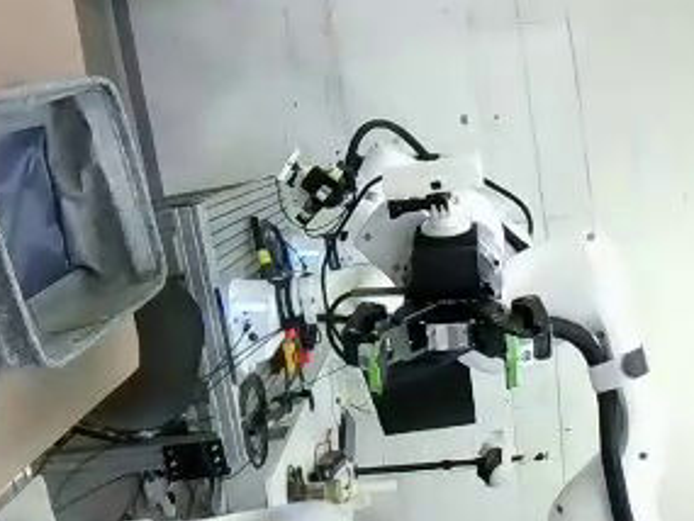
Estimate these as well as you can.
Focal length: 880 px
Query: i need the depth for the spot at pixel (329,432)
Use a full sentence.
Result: The camera is separated from the spot at pixel (329,432) by 271.8 centimetres.
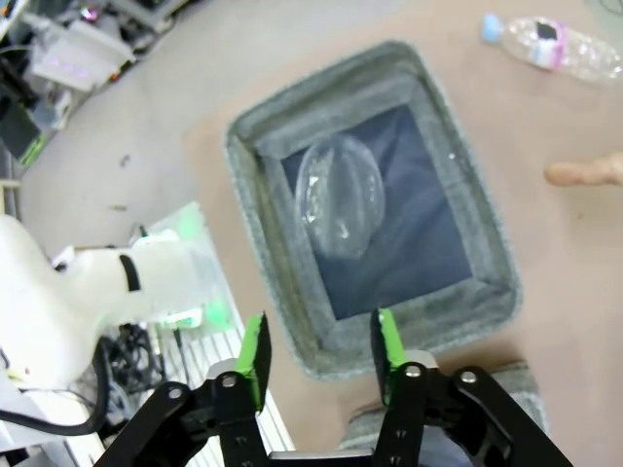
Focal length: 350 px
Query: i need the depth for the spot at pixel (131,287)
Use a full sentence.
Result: The camera is separated from the spot at pixel (131,287) by 45.1 centimetres.
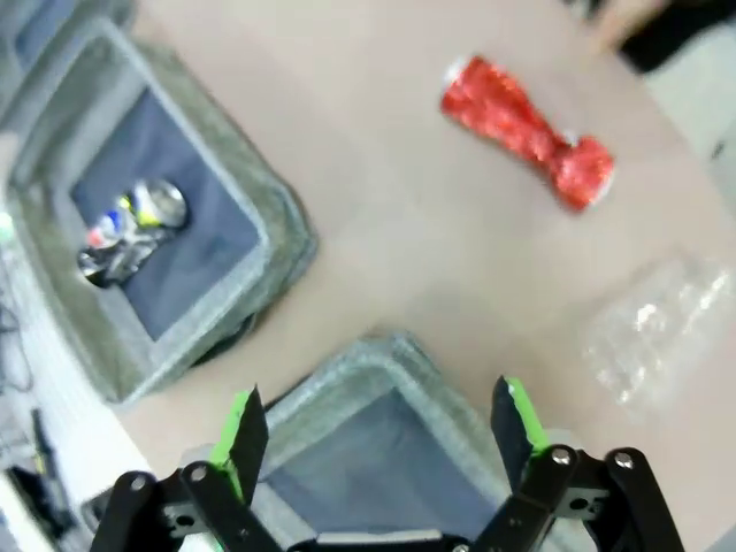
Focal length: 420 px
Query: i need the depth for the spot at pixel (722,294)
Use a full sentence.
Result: The camera is separated from the spot at pixel (722,294) by 25.2 centimetres.
